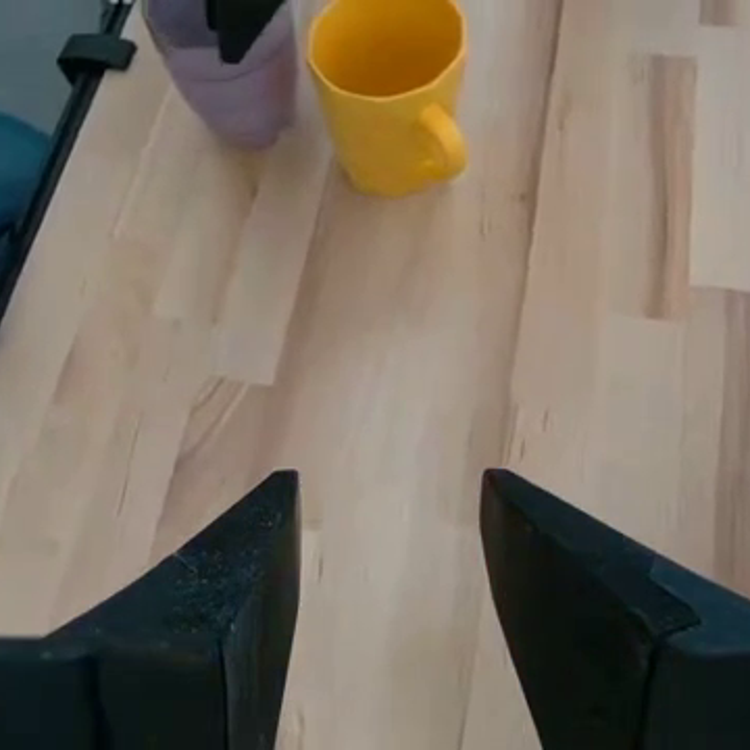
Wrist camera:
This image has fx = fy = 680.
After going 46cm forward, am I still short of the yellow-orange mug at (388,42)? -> No.
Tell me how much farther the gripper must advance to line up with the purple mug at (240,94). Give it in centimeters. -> About 36.1cm.
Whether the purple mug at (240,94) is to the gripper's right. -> No.
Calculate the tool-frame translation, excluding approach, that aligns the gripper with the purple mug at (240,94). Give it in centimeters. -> Left: 6.8cm and up: 7.4cm.
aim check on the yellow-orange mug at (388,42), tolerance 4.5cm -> No.
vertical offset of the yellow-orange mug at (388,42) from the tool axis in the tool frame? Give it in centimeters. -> Up: 10.5cm.
